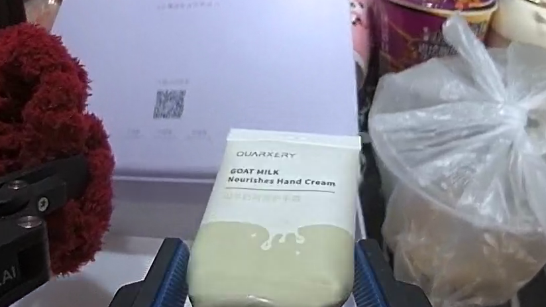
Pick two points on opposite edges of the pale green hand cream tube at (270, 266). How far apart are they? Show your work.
True span ≈ 4.7 cm
Edge pixels: (189, 262), (352, 271)
Span in the image = sqrt((352 - 189)^2 + (271 - 262)^2) = 163 px
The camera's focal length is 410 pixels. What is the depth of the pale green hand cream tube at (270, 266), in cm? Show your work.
Distance from the camera = focal length * true span / span in the image = 410 * 4.7 / 163 = 11.8 cm
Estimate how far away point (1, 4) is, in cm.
25.2
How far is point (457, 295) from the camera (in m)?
0.198
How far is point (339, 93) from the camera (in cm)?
23.9
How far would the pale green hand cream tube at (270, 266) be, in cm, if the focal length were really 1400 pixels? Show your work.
Distance from the camera = focal length * true span / span in the image = 1400 * 4.7 / 163 = 40.4 cm
